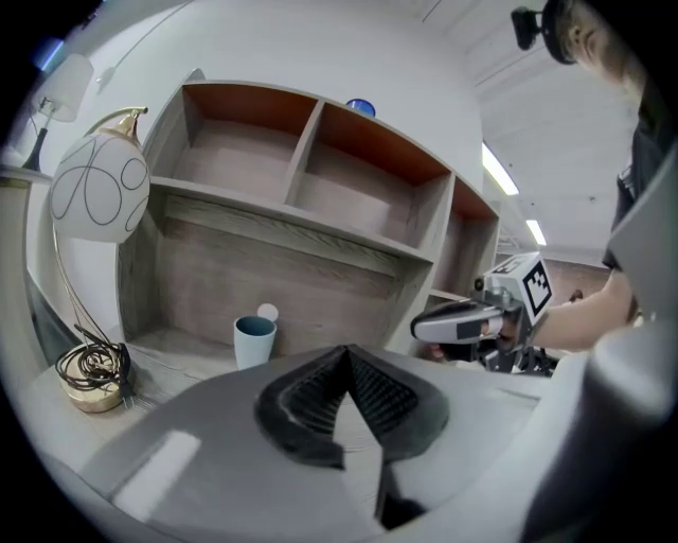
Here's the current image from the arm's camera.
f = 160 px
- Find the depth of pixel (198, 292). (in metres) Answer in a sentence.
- It's about 0.304m away.
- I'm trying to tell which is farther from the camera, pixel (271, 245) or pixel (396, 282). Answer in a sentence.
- Pixel (396, 282) sits farther back.
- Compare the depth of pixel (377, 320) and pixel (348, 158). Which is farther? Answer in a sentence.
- The more distant is pixel (377, 320).
